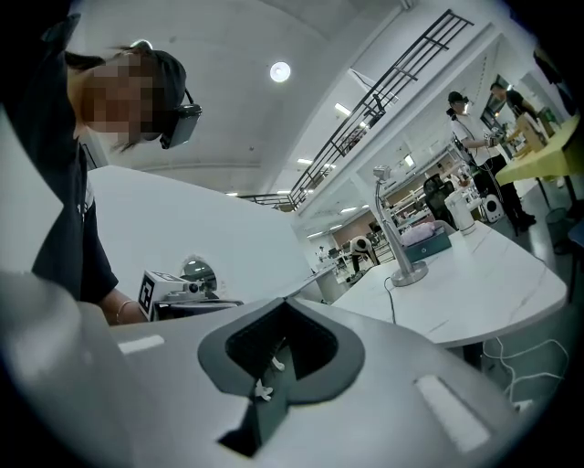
Q1. Determine whether point [176, 152] is positioned at a distance of less than 9.2 m from the camera. True or false?
A1. true

Q2. Determine whether point [325, 232] is positioned at a distance of less than 20 m from the camera. True or false?
A2. true

Q3. Determine whether point [266, 160] is positioned at a distance of less than 4 m from the camera. True or false?
A3. false

Q4. Determine whether point [323, 235] is positioned at a distance of less than 12 m from the camera. True or false?
A4. true

Q5. Determine whether point [250, 176] is positioned at a distance of less than 3 m from the camera. True or false?
A5. false

Q6. Determine whether point [242, 122] is positioned at a distance of less than 8 m from the camera. True or false?
A6. true

Q7. Quick one: depth of point [184, 192] in m? Tell me briefly.
A7. Roughly 1.85 m.

